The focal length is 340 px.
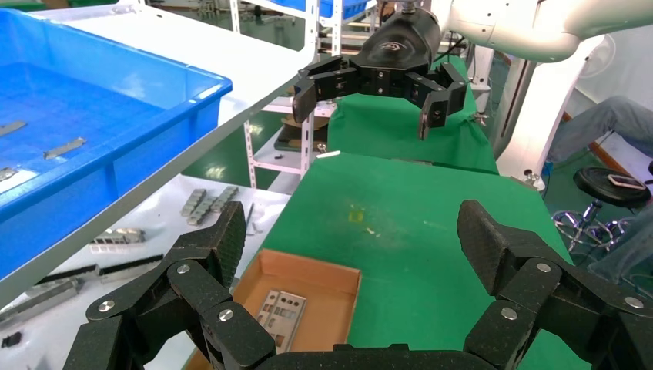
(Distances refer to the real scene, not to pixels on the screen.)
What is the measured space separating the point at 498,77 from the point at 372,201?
4.122 metres

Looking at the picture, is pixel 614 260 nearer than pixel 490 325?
No

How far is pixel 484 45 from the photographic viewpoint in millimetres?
548

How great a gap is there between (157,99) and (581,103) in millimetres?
3788

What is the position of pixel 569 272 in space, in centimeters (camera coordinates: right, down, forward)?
(7.6, 2.6, 10.4)

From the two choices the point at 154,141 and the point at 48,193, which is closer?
the point at 48,193

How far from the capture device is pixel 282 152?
6.387 ft

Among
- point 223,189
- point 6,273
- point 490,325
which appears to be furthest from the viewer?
point 223,189

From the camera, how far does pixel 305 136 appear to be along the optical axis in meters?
0.904

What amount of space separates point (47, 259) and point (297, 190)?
59.4cm

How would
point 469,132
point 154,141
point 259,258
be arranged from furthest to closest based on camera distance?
point 469,132 → point 259,258 → point 154,141

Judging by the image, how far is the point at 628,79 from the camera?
8.483 ft

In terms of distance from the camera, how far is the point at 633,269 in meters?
1.675

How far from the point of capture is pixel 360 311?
54.9 cm

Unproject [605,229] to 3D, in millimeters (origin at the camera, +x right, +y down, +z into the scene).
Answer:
(1608, 232, 1917)

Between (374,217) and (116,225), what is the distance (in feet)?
2.162

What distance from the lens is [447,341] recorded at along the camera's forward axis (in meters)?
0.517

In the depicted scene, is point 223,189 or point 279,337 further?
point 223,189

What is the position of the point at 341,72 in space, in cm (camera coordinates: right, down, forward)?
(1.3, -11.0, 31.5)

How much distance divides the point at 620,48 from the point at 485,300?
3.262 m

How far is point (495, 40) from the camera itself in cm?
53.0

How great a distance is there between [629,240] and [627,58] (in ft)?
6.048

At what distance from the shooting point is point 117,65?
0.459 m
